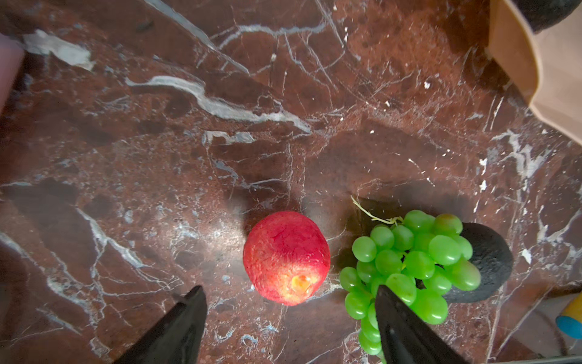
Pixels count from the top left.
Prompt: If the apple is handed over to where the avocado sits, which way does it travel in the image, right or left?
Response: right

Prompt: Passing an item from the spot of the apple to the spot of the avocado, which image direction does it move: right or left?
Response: right

